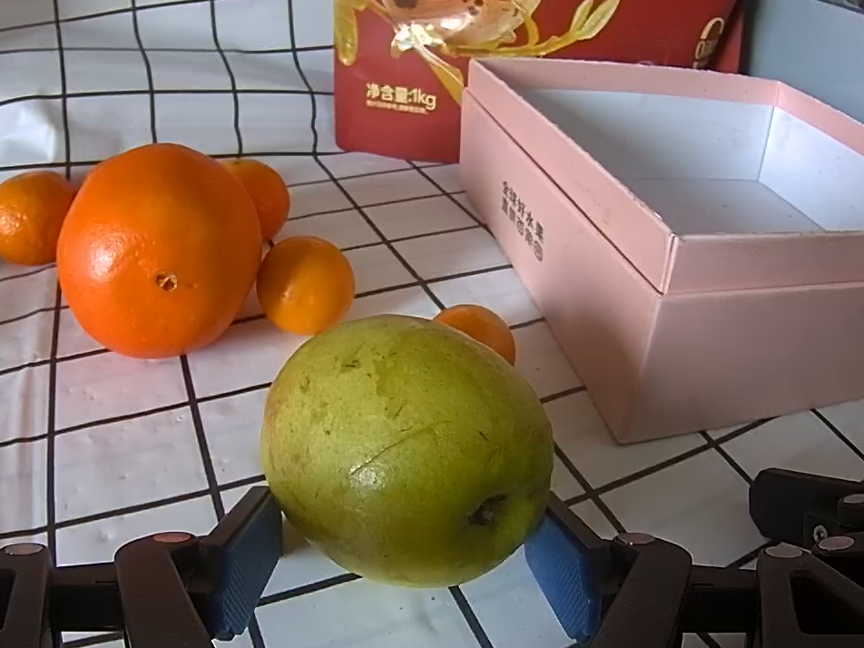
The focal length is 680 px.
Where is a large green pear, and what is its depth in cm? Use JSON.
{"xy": [407, 449], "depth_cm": 11.3}
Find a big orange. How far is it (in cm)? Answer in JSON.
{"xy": [160, 244], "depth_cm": 18.0}
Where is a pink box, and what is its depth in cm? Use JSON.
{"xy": [724, 248], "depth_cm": 15.4}
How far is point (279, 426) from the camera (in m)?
0.126
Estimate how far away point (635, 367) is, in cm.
17.5
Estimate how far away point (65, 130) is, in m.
0.295
